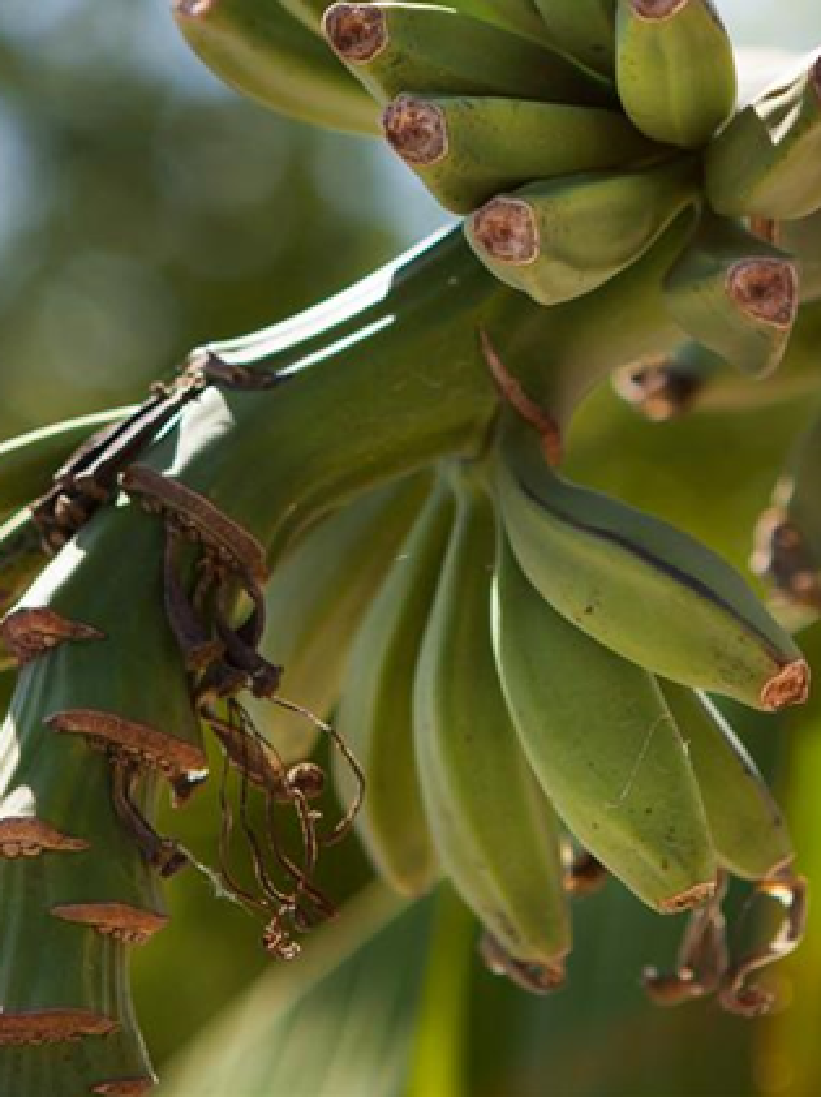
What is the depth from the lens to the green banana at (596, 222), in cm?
143.1
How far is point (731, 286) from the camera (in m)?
1.432
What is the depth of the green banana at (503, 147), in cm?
143.7
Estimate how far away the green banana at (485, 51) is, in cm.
144.6
